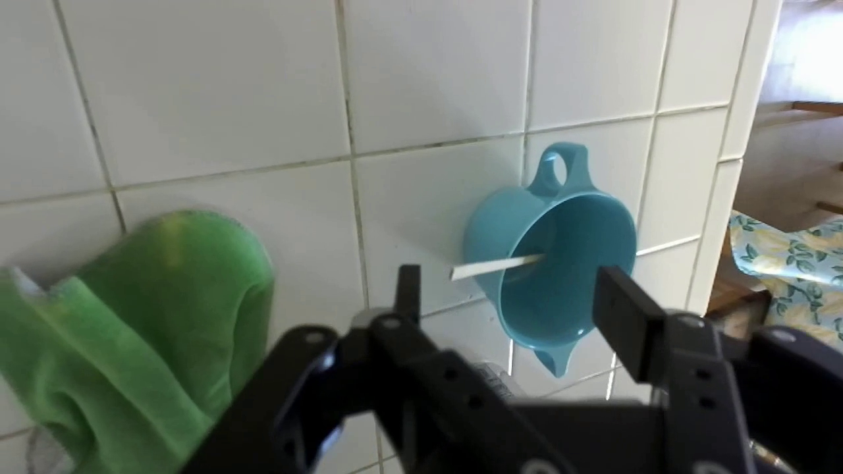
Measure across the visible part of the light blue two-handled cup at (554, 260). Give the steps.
Actual span: about 9.9 cm
Edge pixels: (497, 309), (622, 205)
Span in pixels = sqrt((622 - 497)^2 + (309 - 205)^2) = 163 px
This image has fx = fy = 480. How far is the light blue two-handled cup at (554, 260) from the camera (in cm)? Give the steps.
Depth = focal length * actual span / span in pixels = 480 * 9.9 / 163 = 29.2 cm
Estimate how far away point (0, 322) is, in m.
0.206
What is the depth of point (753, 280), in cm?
155.5
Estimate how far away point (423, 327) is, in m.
0.320
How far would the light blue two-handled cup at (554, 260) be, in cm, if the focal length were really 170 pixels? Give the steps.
Depth = focal length * actual span / span in pixels = 170 * 9.9 / 163 = 10.3 cm
